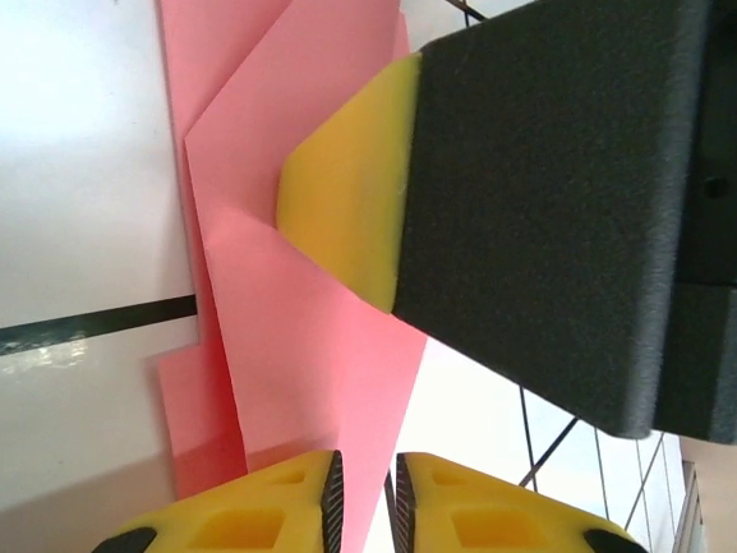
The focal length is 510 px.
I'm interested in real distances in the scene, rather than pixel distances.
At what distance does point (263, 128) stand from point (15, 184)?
0.177 feet

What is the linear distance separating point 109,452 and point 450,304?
0.062m

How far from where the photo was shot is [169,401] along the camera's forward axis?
9.2 centimetres

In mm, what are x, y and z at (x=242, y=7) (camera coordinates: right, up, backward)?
(-29, 61, -116)

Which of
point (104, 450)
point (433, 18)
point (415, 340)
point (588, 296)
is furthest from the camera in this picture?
point (433, 18)

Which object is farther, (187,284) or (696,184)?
(187,284)

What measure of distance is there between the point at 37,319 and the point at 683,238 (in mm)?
93

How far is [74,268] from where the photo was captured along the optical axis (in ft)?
0.268

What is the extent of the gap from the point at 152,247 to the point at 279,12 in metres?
0.070

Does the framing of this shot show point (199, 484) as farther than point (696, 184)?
Yes

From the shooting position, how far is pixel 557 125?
6.2cm

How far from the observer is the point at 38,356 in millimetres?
76

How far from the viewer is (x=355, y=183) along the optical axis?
2.95 inches

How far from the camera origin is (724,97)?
64 millimetres

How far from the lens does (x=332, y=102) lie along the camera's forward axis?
0.448 ft

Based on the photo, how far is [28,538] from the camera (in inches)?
2.84

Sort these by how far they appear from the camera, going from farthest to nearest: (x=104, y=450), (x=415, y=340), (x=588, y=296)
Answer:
1. (x=415, y=340)
2. (x=104, y=450)
3. (x=588, y=296)

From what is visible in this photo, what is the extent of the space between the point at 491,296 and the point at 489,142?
0.065 feet

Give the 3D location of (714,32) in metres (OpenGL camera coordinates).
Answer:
(0.042, 0.030, -0.062)

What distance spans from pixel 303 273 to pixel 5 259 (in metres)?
0.061

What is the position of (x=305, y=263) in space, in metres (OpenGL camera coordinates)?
(-0.015, 0.003, -0.122)

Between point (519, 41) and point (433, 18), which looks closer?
point (519, 41)

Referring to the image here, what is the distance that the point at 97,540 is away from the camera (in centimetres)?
7.9
